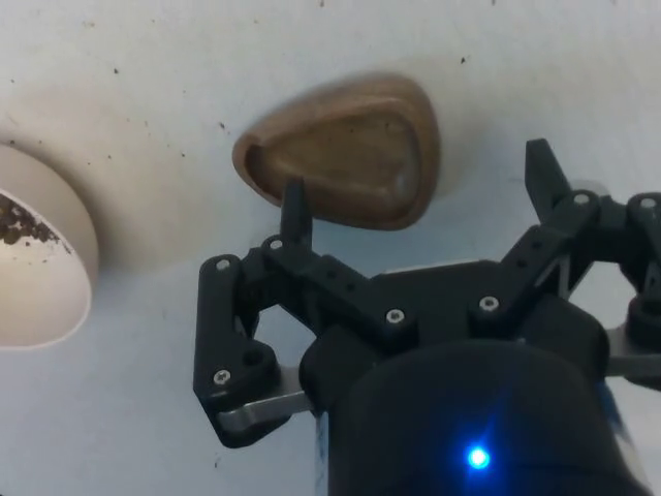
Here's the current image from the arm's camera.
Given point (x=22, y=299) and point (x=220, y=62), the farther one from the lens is point (x=22, y=299).
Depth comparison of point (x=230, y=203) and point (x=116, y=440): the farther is point (x=116, y=440).
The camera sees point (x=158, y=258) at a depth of 37.1 cm.
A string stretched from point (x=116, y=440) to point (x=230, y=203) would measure 27.4 cm.
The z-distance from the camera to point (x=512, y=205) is 32.3 cm.
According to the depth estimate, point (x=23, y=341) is 34.6 cm from the camera.
